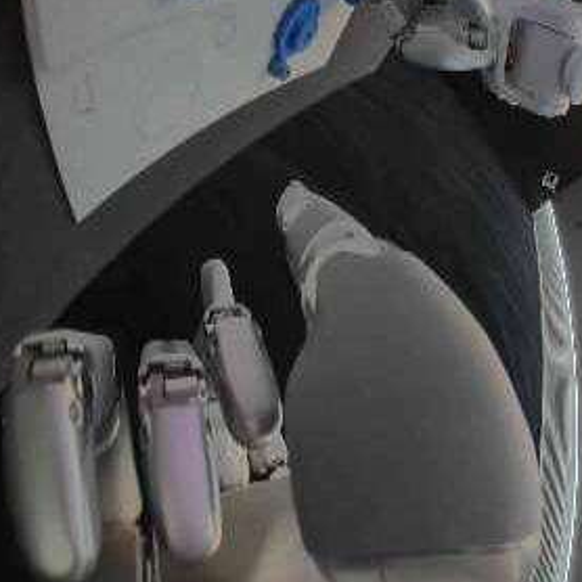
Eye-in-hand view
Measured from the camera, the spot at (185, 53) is 6.7 in away.
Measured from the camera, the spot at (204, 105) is 9.3 in away.
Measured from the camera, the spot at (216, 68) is 8.3 in away.
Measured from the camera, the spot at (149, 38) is 5.4 in away.
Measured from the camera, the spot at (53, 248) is 6.9 in away.
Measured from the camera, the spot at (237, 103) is 11.1 in away.
